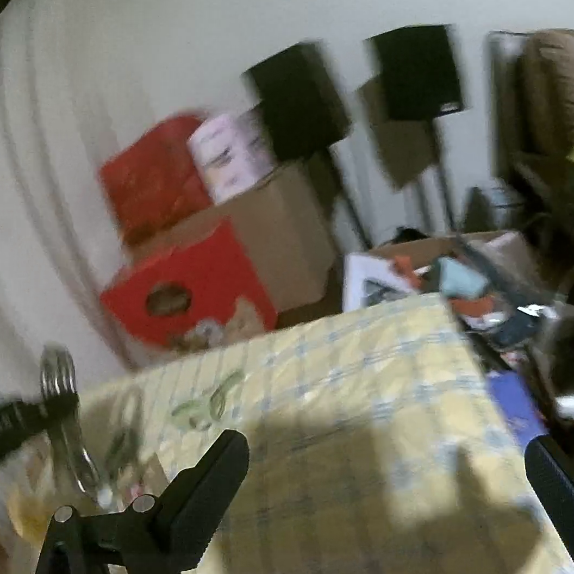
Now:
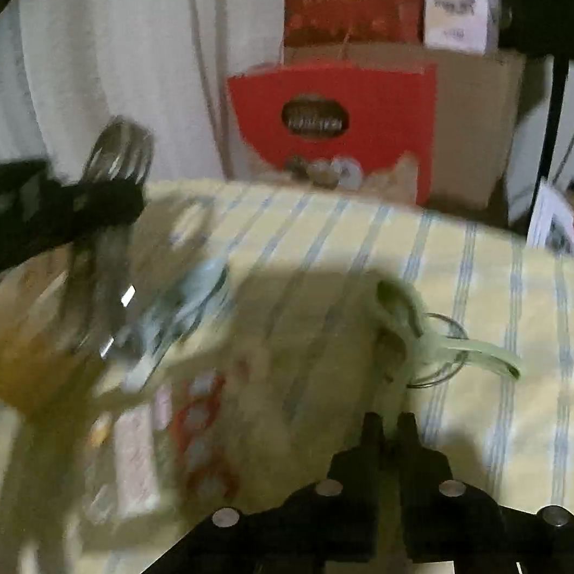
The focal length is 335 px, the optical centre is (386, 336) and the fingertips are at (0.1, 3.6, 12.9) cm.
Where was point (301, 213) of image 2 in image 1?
[181, 372]
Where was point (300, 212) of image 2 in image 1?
[180, 372]
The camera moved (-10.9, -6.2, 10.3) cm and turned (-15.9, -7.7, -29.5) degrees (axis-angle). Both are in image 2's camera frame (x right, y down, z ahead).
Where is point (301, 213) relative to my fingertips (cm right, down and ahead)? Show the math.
Match in image 1: (181, 372)
Lens distortion: too large to triangulate
Estimated depth ≈ 20.6 cm
Right of the camera ≈ -5.6 cm
Down from the camera ≈ -8.1 cm
Offset = (right, down, depth) - fingertips = (-5.6, -8.1, 20.6) - (0.1, 3.6, 12.9) = (-5.7, -11.7, 7.7) cm
Would closing now pinch that exact spot? no
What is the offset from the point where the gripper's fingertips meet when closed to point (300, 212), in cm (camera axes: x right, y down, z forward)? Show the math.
Match in image 1: (180, 372)
Lens distortion: too large to triangulate
Estimated depth ≈ 20.7 cm
Right of the camera ≈ -5.7 cm
Down from the camera ≈ -8.2 cm
Offset = (right, down, depth) - fingertips = (-5.7, -8.2, 20.7) - (0.1, 3.6, 12.9) = (-5.8, -11.8, 7.8) cm
Would closing now pinch that exact spot? no
